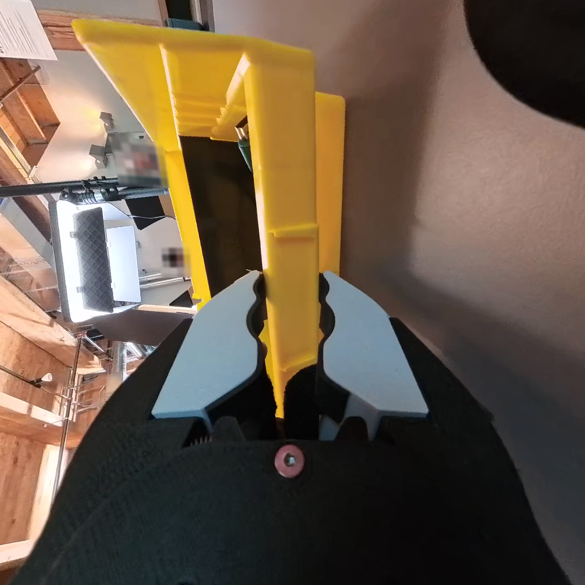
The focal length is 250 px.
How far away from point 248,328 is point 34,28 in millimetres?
2890

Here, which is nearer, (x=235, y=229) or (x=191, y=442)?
(x=191, y=442)

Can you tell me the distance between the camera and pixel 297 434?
10.0cm

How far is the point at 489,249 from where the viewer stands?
74 millimetres

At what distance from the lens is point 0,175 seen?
3.494 meters

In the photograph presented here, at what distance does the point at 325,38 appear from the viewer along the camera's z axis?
0.124 metres

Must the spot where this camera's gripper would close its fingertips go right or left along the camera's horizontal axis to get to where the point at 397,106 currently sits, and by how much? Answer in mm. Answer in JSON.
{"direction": "right", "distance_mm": 41}

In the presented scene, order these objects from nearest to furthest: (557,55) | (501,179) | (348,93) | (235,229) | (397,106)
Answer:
(557,55) → (501,179) → (397,106) → (348,93) → (235,229)

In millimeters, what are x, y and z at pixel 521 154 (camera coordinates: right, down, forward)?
(58, -35, 62)

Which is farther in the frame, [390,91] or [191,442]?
[390,91]

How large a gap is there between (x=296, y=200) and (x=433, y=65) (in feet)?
0.198

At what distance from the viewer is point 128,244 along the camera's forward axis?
2.408ft

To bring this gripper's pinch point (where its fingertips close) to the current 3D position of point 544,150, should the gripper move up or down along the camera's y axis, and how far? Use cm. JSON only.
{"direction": "up", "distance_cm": 2.4}

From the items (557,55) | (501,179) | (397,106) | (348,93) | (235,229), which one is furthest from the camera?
(235,229)

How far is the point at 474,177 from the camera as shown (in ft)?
0.241

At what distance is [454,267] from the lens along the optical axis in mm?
85

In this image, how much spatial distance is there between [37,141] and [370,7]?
23.564 ft

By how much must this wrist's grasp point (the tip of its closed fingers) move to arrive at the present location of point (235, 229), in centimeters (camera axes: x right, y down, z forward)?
(-5.1, -4.6, 7.6)

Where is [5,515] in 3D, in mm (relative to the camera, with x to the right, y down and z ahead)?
(-3147, 2445, 2693)

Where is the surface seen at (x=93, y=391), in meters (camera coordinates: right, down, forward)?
(-3.597, 1.800, 4.441)

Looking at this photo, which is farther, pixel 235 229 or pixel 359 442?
pixel 235 229

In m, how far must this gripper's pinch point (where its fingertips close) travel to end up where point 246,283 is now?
0.038

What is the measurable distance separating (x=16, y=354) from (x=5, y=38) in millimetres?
3527

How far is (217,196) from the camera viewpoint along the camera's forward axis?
0.672 ft

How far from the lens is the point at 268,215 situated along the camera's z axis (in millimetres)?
102

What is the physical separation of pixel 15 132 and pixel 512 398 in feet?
23.500

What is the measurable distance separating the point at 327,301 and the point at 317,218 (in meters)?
0.058
